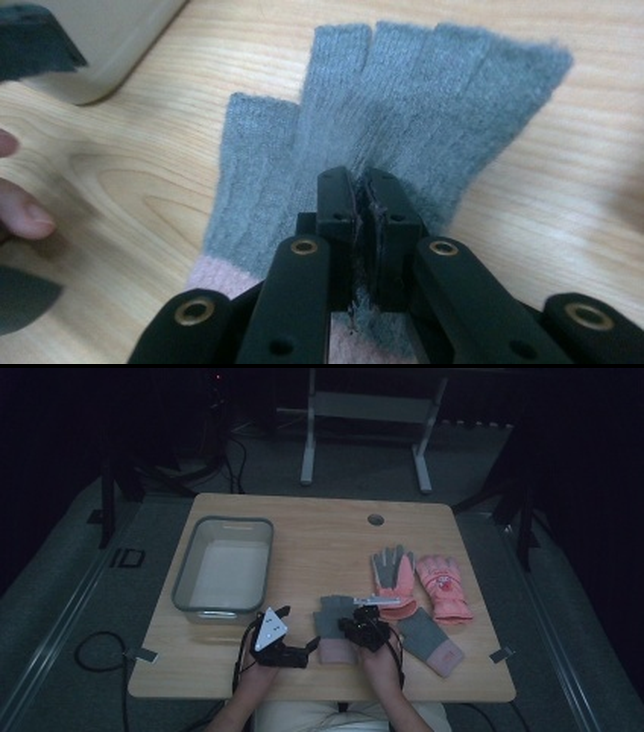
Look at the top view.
Question: what is distance between the point at x=412, y=227 and the pink cuff at pixel x=223, y=274
Answer: around 6.3 centimeters

Question: Find the depth of the pink cuff at pixel x=223, y=274.
Answer: around 10.3 centimeters

Question: The point at x=307, y=99 — depth?
Answer: around 11.2 centimeters

Question: In this image, which is closer: the point at x=626, y=196 or the point at x=86, y=223?
Answer: the point at x=626, y=196

Question: Let me know the depth of the point at x=473, y=53.
Answer: around 10.0 centimeters

